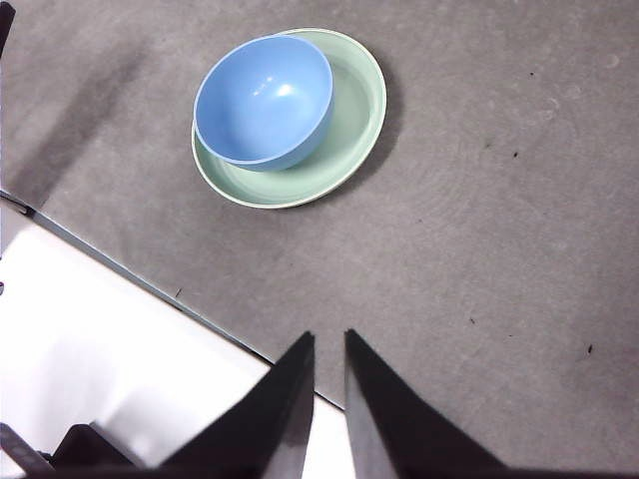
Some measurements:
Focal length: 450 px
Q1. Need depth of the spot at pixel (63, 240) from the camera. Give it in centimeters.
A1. Around 49.0 centimeters.

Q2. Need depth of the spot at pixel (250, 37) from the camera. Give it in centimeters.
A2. Around 51.6 centimeters.

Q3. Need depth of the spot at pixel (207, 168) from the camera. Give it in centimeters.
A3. Around 45.7 centimeters.

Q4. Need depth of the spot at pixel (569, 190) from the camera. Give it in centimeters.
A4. Around 36.5 centimeters.

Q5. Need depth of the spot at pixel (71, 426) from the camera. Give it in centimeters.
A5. Around 41.0 centimeters.

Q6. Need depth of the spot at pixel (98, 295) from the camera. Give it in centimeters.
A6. Around 45.1 centimeters.

